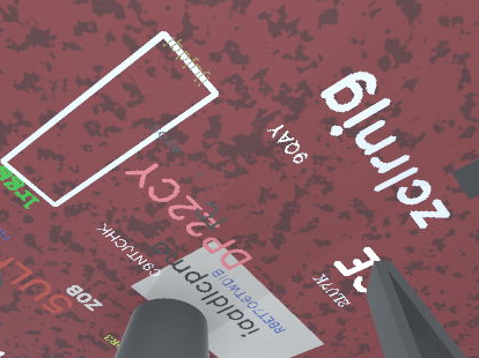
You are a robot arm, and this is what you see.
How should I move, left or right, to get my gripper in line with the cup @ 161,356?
left
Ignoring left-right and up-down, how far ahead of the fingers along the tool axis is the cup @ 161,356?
0.091 m
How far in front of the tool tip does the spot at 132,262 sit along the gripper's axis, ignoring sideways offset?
0.136 m
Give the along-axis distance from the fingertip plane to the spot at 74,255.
0.137 m
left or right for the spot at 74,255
left
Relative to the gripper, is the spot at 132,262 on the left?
yes
